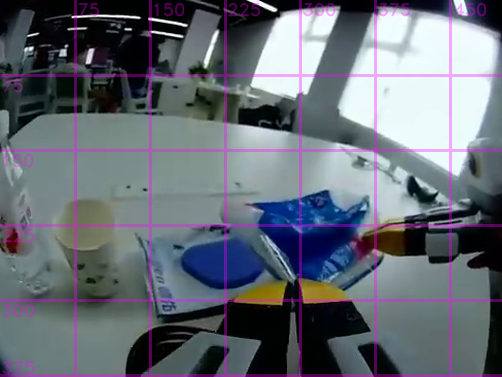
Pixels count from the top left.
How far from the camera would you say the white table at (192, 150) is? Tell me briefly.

The white table at (192, 150) sits 1.9 ft from the camera.

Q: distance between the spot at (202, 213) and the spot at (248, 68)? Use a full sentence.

A string stretched from the spot at (202, 213) to the spot at (248, 68) would measure 15.5 ft.

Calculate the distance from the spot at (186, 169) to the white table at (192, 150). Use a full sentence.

Going straight from the spot at (186, 169) to the white table at (192, 150) covers 0.4 ft.

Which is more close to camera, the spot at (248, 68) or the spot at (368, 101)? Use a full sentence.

Comparing how far the spot at (248, 68) and the spot at (368, 101) are from the camera, the nearer is the spot at (368, 101).

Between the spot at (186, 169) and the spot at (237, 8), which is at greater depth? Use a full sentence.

Measured from the camera, the farther of the spot at (186, 169) and the spot at (237, 8) is the spot at (237, 8).

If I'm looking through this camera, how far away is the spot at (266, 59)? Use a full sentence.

Relative to the camera, the spot at (266, 59) sits at a depth of 12.4 ft.

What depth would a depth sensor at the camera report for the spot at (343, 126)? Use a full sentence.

The spot at (343, 126) has a depth from the camera of 8.1 ft.

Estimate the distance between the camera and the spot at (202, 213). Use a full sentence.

The estimated depth of the spot at (202, 213) from the camera is 1.1 ft.

